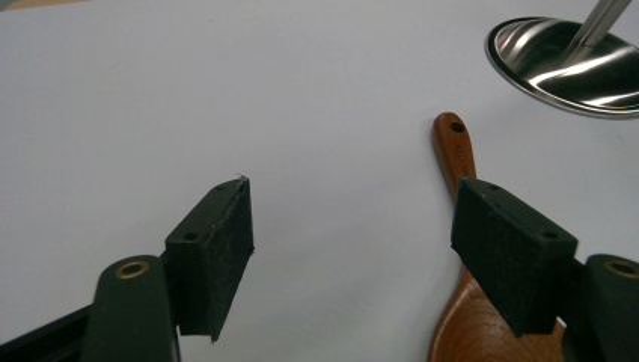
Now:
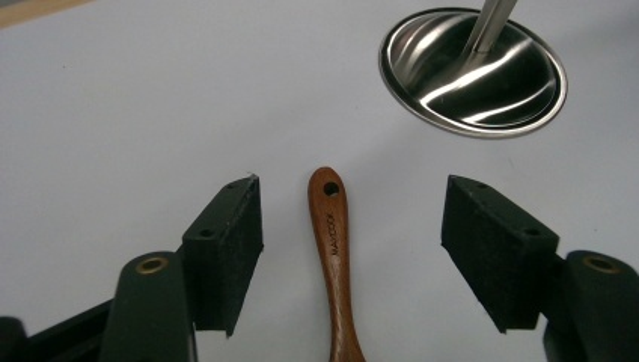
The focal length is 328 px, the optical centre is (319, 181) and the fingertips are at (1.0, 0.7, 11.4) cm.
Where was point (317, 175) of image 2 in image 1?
[443, 116]
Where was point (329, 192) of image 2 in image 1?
[458, 129]
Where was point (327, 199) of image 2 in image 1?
[457, 135]
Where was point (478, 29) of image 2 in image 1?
[586, 26]
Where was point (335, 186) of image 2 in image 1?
[461, 126]
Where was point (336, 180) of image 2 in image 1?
[461, 122]
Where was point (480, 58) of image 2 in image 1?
[586, 50]
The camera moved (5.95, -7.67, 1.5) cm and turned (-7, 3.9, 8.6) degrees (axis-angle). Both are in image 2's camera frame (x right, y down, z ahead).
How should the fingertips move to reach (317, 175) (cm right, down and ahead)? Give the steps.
Same point in image 1: (443, 116)
Lens distortion: small
Without the rotation = (443, 116) rotated by (7, -3.9, -8.6) degrees = (408, 59)
Shift in y = 59 - 175 = -116 px
Pixels from centre = 59 - 181 = -122 px
Depth = (focal length * move down - pixels from centre * move ahead) / shift = (328 * (-7.67) - (-122) * 1.5) / (-116) = (-2515.76 - (-183)) / (-116) = -2332.76 / (-116) = 20.1 cm
Right of the camera = (x - centre x) * depth / focal length = (317 - 319) * 20.1 / 328 = -0.1 cm
Down from the camera = (y - centre y) * depth / focal length = (175 - 181) * 20.1 / 328 = -0.4 cm
From the fingertips = (right, down, depth) - fingertips = (-0.1, -0.4, 20.1) - (1.0, 0.7, 11.4) = (-1.1, -1.1, 8.7) cm
Between the fingers? no
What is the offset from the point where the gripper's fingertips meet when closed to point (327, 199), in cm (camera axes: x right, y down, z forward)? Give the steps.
Same point in image 1: (457, 135)
Lens distortion: small
Without the rotation = (457, 135) rotated by (7, -3.9, -8.6) degrees = (424, 76)
Shift in y = 76 - 199 = -123 px
Pixels from centre = 76 - 181 = -105 px
Depth = (focal length * move down - pixels from centre * move ahead) / shift = (328 * (-7.67) - (-105) * 1.5) / (-123) = (-2515.76 - (-157.5)) / (-123) = -2358.26 / (-123) = 19.2 cm
Right of the camera = (x - centre x) * depth / focal length = (327 - 319) * 19.2 / 328 = 0.5 cm
Down from the camera = (y - centre y) * depth / focal length = (199 - 181) * 19.2 / 328 = 1.1 cm
From the fingertips = (right, down, depth) - fingertips = (0.5, 1.1, 19.2) - (1.0, 0.7, 11.4) = (-0.5, 0.4, 7.8) cm
Between the fingers? no
